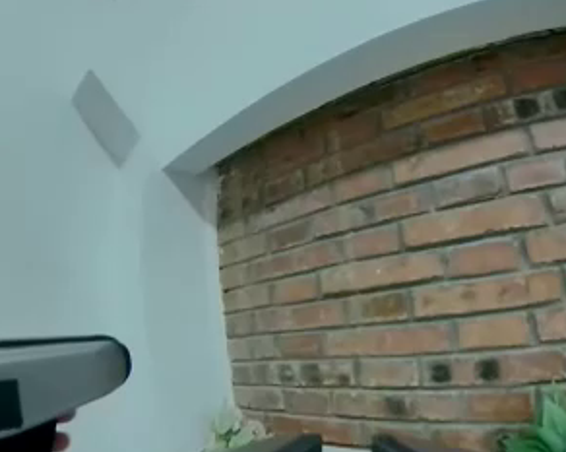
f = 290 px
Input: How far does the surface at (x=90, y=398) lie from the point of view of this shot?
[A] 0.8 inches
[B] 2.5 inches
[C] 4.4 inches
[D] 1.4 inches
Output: C
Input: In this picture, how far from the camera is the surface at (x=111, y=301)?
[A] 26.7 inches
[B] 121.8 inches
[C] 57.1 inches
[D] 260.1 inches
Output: A
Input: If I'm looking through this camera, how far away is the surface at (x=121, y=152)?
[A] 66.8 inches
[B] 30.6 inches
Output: B
